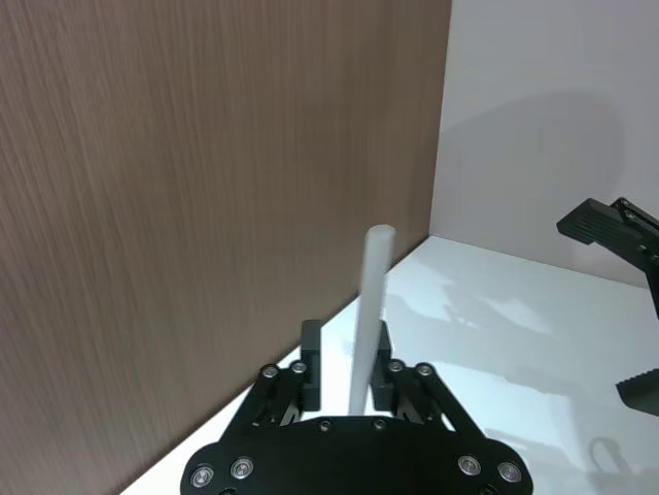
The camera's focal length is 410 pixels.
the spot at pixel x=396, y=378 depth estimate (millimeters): 147
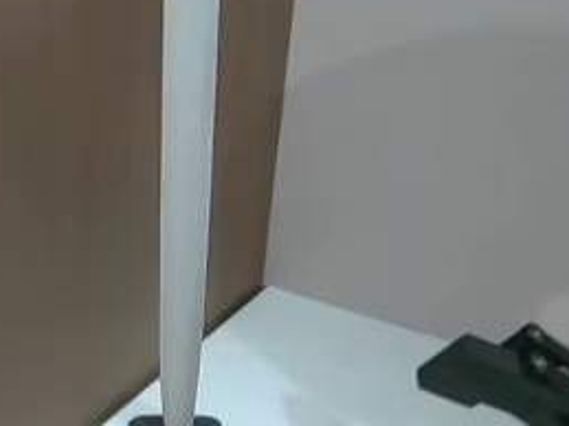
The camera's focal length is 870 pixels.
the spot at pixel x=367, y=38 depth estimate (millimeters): 698
